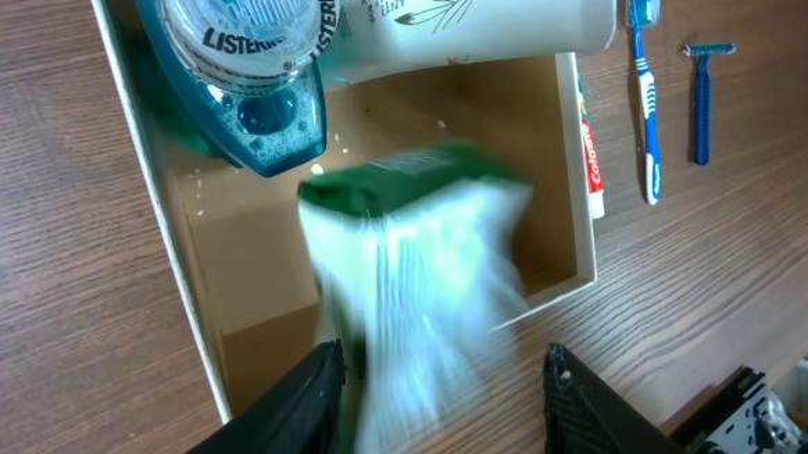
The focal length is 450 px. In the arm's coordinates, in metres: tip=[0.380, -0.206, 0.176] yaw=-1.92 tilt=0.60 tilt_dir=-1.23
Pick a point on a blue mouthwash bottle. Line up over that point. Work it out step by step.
Blue mouthwash bottle: pixel (245, 38)
Going straight down, the gripper lands at: (291, 236)
Error right in the image ≈ -0.036 m
Error up in the image ≈ 0.064 m
Image right, in the arm's axes = (cos(yaw), sin(yaw)) = (cos(-1.92), sin(-1.92)) = (-0.342, -0.940)
Image up, in the arm's axes = (-sin(yaw), cos(yaw)) = (0.940, -0.342)
Move = error right × image right + error up × image up = -0.036 × (-0.342, -0.940) + 0.064 × (0.940, -0.342) = (0.072, 0.012) m
New position = tip + move = (0.380, -0.206) + (0.072, 0.012) = (0.452, -0.194) m
Length of the move = √(0.072² + 0.012²) = 0.073 m
Lined up before the move (within 0.02 m)? 0.073 ≥ 0.02, so no
